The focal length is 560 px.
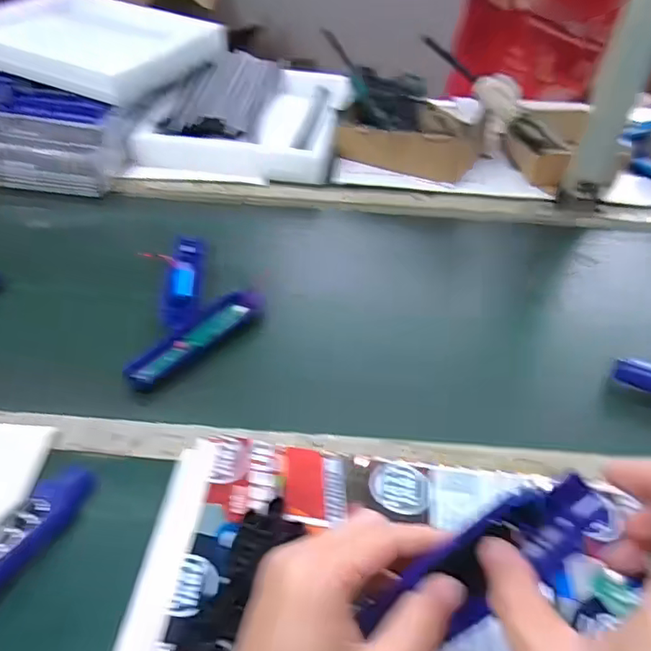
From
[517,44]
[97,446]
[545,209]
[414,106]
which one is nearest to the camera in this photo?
[97,446]

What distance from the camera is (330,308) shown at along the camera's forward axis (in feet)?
3.054

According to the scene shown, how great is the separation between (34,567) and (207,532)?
0.400 ft

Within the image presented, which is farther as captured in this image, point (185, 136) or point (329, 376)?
point (329, 376)

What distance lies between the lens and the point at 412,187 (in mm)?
830

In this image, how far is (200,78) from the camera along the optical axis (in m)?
0.962

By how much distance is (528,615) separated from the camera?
0.723 feet

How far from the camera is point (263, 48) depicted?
210.4cm

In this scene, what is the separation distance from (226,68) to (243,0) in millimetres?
1280

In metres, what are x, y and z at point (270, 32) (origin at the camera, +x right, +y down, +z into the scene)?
(-0.207, -1.100, 2.090)

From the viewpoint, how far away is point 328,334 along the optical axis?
943mm

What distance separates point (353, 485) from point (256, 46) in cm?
204.3

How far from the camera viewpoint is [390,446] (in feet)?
1.608

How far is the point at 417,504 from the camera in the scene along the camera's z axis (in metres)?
0.429

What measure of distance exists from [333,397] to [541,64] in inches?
31.63

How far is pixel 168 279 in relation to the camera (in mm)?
629

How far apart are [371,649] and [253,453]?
0.240 m

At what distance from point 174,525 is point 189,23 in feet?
3.311

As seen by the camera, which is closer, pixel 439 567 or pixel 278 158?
pixel 439 567

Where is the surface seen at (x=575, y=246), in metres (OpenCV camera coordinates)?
(0.375, -0.118, 0.835)

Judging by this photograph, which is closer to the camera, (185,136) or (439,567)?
(439,567)

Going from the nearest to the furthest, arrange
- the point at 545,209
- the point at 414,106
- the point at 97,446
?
the point at 97,446, the point at 545,209, the point at 414,106

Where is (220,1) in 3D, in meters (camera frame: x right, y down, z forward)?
(-0.382, -1.174, 2.012)
